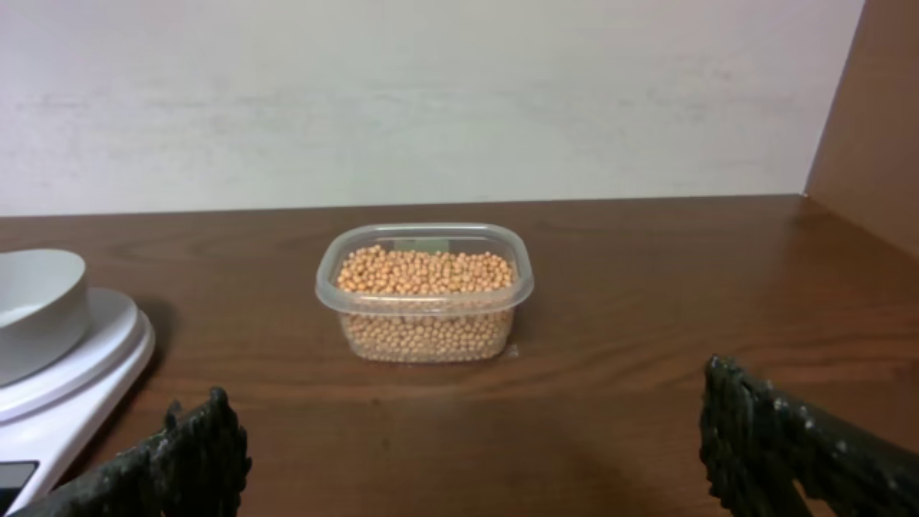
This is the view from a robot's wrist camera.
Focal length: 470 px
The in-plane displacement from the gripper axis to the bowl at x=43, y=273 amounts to 12.6 inches to the left and 3.5 inches down.
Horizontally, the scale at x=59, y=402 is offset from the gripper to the left.
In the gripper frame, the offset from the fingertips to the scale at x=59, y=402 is 10.1 inches to the left, 5.5 inches down and 6.2 inches forward.
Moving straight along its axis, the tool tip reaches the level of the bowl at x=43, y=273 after 9.7 inches.
